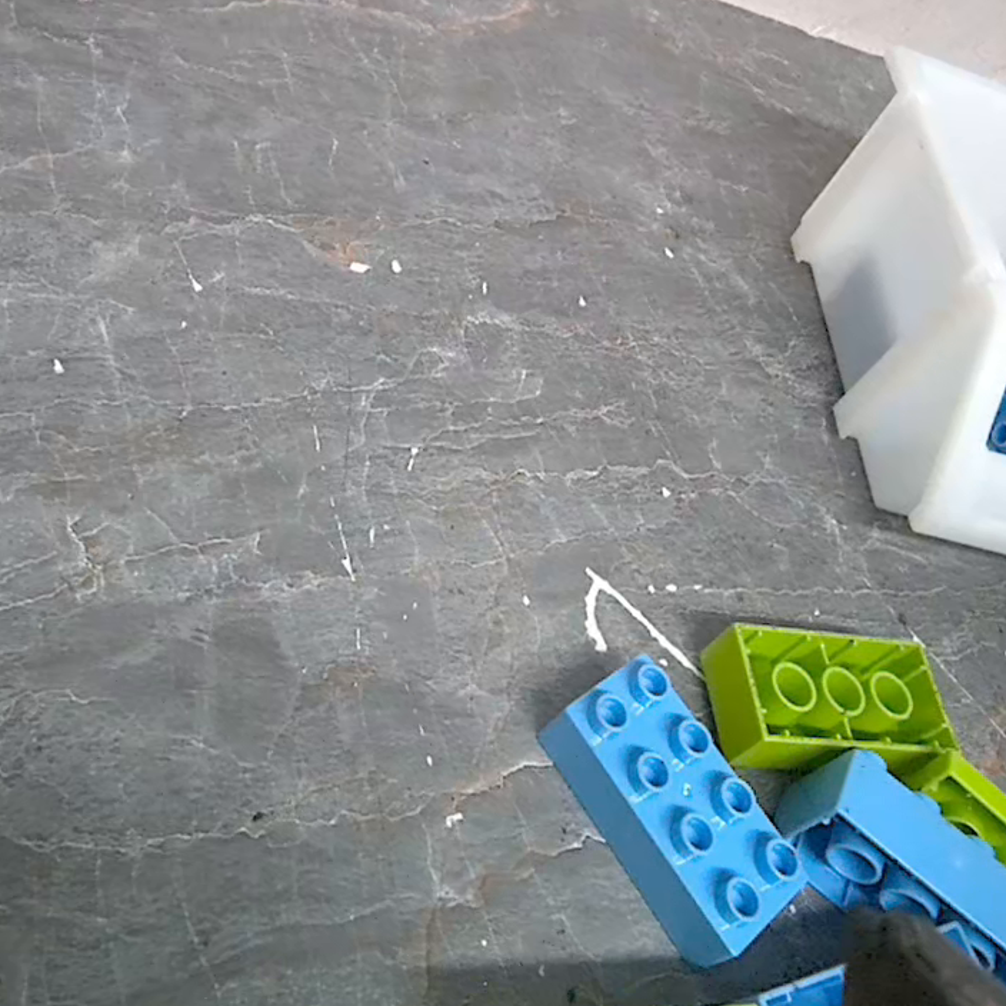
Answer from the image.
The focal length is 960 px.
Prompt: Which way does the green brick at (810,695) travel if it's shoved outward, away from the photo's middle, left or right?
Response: Right

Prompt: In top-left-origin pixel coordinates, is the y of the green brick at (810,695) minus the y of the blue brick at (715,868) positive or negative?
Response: Negative

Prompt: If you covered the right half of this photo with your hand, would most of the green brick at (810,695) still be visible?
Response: No

